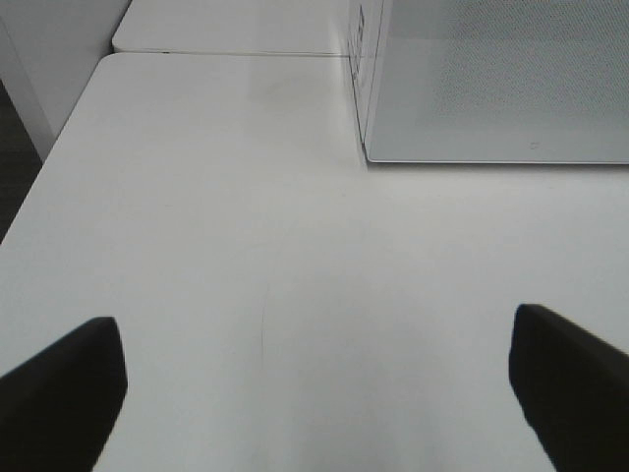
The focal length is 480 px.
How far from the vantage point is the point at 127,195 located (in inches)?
20.02

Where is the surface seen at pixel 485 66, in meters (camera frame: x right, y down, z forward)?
(0.159, -0.136, 0.450)

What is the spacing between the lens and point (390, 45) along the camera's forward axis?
0.43 m

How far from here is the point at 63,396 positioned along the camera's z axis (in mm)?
94

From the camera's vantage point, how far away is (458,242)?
1.562 ft

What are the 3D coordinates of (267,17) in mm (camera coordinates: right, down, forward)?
(-72, -316, 782)

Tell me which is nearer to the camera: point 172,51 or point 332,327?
point 332,327

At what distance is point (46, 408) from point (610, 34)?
1.636ft

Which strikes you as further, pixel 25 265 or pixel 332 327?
pixel 25 265

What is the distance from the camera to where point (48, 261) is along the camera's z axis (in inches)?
17.64

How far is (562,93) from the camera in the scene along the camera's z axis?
1.565 feet

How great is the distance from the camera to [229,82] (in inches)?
25.85

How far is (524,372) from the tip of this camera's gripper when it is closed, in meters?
0.05

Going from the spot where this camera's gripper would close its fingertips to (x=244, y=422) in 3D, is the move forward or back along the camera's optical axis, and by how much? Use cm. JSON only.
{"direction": "forward", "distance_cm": 23.3}

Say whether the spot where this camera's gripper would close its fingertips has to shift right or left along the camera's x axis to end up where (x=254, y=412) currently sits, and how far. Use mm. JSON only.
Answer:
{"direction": "left", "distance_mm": 43}

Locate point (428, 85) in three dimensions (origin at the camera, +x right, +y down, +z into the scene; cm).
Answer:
(10.9, -12.2, 46.0)

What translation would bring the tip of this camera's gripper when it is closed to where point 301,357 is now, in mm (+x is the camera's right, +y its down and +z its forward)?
(-9, 83, 269)

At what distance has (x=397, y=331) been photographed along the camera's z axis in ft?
1.34

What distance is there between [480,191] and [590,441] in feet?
1.50

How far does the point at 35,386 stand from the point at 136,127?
1.776ft

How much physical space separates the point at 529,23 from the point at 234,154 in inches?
12.67

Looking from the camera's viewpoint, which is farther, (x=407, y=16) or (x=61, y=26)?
(x=61, y=26)

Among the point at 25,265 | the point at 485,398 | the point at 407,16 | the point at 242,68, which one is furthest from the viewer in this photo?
the point at 242,68

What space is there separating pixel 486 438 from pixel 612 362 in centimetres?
30.2

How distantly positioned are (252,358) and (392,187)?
0.24m

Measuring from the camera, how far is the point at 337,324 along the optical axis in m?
0.41

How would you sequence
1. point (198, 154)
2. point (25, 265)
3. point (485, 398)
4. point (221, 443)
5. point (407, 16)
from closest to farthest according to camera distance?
point (221, 443), point (485, 398), point (407, 16), point (25, 265), point (198, 154)
